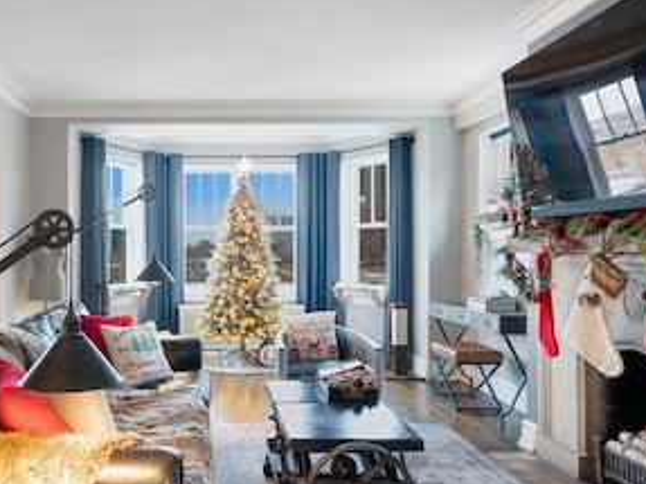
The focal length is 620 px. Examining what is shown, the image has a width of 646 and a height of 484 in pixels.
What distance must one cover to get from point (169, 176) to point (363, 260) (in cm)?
251

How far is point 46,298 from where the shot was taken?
538 centimetres

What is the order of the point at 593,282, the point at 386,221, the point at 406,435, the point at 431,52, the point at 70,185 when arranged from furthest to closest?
the point at 386,221
the point at 70,185
the point at 431,52
the point at 593,282
the point at 406,435

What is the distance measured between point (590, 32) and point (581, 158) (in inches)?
23.7

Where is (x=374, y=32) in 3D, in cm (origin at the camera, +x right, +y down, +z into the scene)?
(30, -136, 419)

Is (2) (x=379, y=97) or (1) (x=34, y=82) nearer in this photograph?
(1) (x=34, y=82)

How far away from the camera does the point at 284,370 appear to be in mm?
4773

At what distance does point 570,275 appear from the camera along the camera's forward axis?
12.3 feet

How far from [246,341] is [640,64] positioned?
180 inches

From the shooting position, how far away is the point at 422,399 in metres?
5.42

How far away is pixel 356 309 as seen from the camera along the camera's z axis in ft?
23.7

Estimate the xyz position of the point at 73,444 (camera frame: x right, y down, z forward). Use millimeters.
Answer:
(-736, 597, 1698)

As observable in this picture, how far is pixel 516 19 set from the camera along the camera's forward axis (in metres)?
4.13

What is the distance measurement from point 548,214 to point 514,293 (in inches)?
79.1

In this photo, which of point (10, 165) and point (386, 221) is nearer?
point (10, 165)

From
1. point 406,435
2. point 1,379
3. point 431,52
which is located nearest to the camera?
point 1,379

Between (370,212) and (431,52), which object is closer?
(431,52)

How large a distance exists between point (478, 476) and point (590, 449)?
2.03 ft

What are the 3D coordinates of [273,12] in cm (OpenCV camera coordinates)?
(-32, -136, 370)

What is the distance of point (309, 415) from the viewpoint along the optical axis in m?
3.00

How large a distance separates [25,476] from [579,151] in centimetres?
292

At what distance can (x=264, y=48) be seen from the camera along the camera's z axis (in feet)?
14.3

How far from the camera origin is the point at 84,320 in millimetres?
3752
